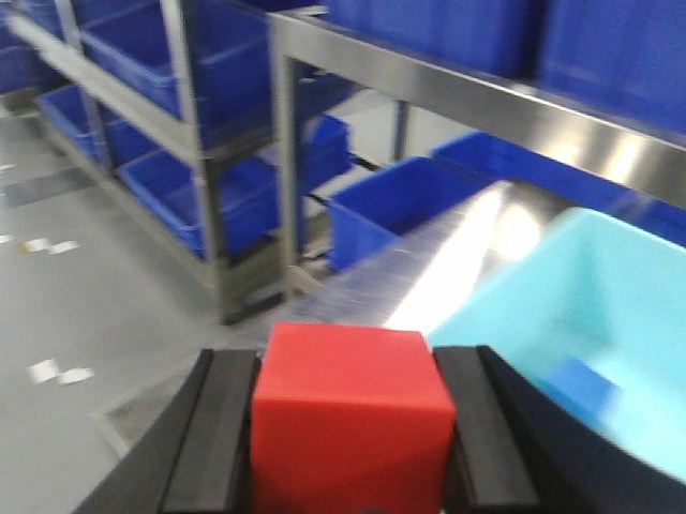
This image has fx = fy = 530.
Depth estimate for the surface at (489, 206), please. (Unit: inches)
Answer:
around 22.5 in
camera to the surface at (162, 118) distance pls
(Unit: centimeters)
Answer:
around 127.1 cm
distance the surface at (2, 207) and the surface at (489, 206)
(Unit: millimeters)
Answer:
around 1946 mm
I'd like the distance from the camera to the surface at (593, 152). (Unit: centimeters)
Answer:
around 50.6 cm
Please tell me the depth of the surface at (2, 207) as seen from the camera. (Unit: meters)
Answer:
around 1.932 m
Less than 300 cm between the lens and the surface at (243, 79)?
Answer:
yep
